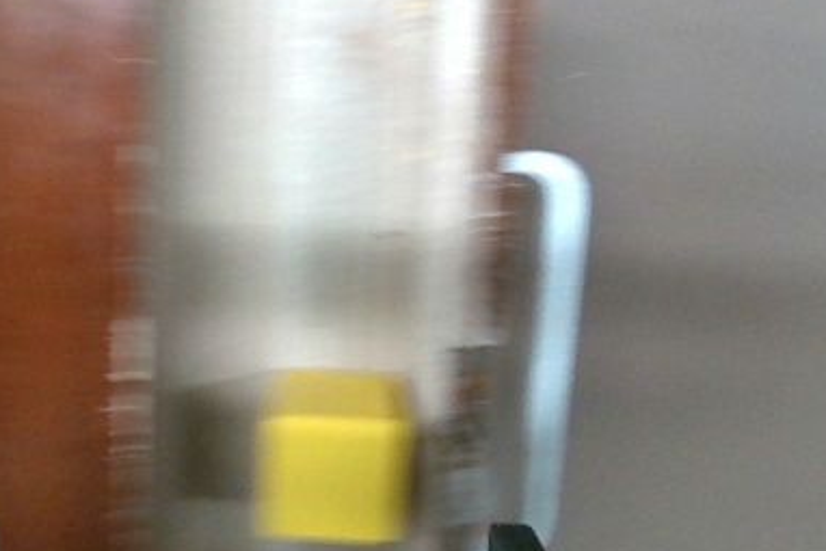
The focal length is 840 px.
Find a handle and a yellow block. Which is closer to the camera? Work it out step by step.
Handle: at (541, 167), depth ≈ 35.1 cm
Yellow block: at (336, 433), depth ≈ 30.9 cm
Compare the depths: 30.9 < 35.1
Answer: yellow block
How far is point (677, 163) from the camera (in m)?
0.442
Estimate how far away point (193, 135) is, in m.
0.348
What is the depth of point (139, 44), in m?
0.245
